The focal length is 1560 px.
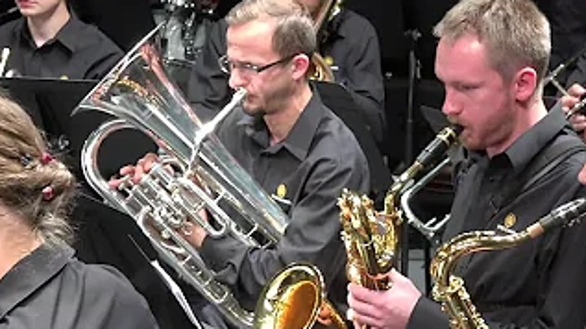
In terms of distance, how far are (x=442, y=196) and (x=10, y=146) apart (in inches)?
201

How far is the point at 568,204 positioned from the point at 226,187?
1.12m

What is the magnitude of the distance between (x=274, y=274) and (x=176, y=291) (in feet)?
1.94

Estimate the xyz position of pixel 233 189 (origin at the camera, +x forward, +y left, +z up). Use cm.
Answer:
(433, 16, -7)

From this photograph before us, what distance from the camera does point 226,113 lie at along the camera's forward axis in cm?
456

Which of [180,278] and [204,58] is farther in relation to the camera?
[204,58]

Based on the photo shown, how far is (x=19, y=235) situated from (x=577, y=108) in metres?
1.80

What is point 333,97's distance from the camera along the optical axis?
216 inches

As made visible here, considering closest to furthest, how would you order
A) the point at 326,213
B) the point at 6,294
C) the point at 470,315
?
the point at 6,294, the point at 470,315, the point at 326,213

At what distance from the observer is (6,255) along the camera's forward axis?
2737 millimetres

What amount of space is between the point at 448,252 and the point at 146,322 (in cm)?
109

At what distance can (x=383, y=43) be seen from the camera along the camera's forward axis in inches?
294

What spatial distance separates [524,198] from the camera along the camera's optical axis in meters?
3.72

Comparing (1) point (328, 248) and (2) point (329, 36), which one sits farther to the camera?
(2) point (329, 36)

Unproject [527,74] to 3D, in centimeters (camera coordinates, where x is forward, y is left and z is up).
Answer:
(388, -58, 22)

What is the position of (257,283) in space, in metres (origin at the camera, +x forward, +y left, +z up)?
(4.16, 0.09, -0.32)

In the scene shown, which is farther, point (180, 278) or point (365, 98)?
point (365, 98)

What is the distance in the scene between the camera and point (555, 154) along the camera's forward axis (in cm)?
377

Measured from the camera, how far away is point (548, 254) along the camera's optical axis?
356 centimetres

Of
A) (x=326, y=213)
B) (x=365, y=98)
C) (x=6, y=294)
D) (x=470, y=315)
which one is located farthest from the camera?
(x=365, y=98)

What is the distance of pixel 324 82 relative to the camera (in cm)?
559

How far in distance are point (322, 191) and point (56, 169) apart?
4.93ft

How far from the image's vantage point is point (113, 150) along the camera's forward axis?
17.5 feet
